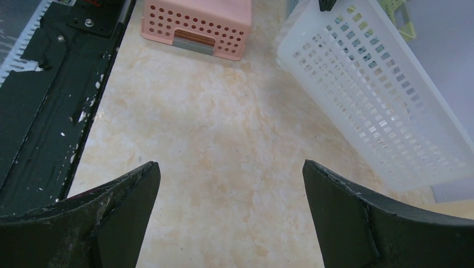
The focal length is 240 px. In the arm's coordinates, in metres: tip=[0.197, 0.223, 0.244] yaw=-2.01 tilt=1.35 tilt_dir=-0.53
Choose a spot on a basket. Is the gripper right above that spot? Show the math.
Basket: at (346, 55)
Where the gripper would land: (174, 218)
Gap right in the picture ≈ 0.137 m
Gap up in the picture ≈ 0.150 m
Picture right, in the arm's axes = (cos(yaw), sin(yaw)) = (cos(-2.01), sin(-2.01)) = (-0.425, -0.905)
Picture up, in the arm's axes = (-sin(yaw), cos(yaw)) = (0.905, -0.425)
Move = gap right * picture right + gap up * picture up = 0.137 * (-0.425, -0.905) + 0.150 * (0.905, -0.425) = (0.078, -0.188) m
Target = tip + move = (0.197, 0.223) + (0.078, -0.188) = (0.275, 0.035) m
Distance to move = sqrt(0.078^2 + (-0.188)^2) = 0.204 m
Lined up (within 0.02 m)? 0.204 >= 0.02, so no
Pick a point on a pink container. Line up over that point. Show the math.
Pink container: at (208, 22)
Where the gripper would land: (174, 218)
Gap right in the picture ≈ 0.012 m
Gap up in the picture ≈ 0.329 m
Picture right, in the arm's axes = (cos(yaw), sin(yaw)) = (cos(-2.01), sin(-2.01)) = (-0.425, -0.905)
Picture up, in the arm's axes = (-sin(yaw), cos(yaw)) = (0.905, -0.425)
Move = gap right * picture right + gap up * picture up = 0.012 * (-0.425, -0.905) + 0.329 * (0.905, -0.425) = (0.293, -0.151) m
Target = tip + move = (0.197, 0.223) + (0.293, -0.151) = (0.490, 0.072) m
Distance to move = sqrt(0.293^2 + (-0.151)^2) = 0.330 m
Lined up to begin with (within 0.02 m)? 0.330 >= 0.02, so no
